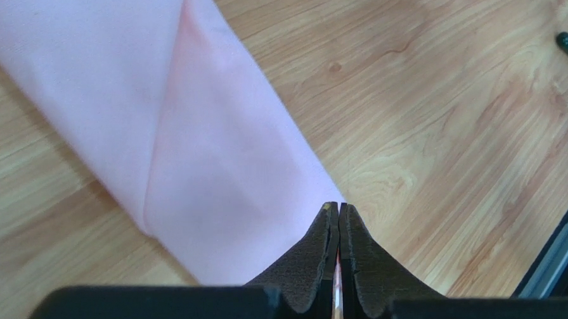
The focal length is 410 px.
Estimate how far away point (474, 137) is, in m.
0.335
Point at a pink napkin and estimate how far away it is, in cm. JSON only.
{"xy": [88, 9], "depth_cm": 15.5}
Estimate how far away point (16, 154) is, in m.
0.154
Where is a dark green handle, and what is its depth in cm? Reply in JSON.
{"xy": [567, 43], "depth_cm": 41.8}
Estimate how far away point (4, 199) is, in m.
0.152
